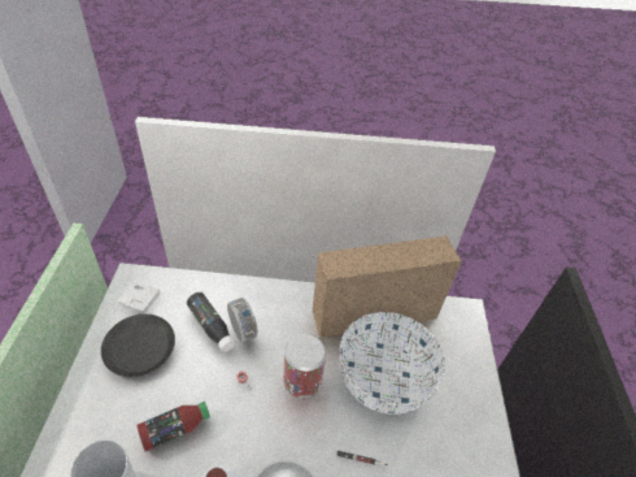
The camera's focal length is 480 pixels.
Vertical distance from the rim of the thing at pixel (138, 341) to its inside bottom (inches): 0.5
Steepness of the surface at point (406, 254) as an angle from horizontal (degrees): 0
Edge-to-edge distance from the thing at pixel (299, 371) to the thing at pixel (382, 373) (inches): 1.1
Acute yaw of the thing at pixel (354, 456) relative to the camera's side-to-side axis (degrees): 10
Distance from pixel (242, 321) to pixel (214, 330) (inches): 2.6
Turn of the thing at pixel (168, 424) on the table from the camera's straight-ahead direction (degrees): 57
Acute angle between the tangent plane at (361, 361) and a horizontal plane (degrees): 0
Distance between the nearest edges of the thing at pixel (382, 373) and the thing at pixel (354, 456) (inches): 3.0
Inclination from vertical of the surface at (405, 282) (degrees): 0
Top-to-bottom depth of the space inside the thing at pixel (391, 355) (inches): 3.0
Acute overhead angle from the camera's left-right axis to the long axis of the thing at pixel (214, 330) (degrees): 52
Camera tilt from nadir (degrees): 44
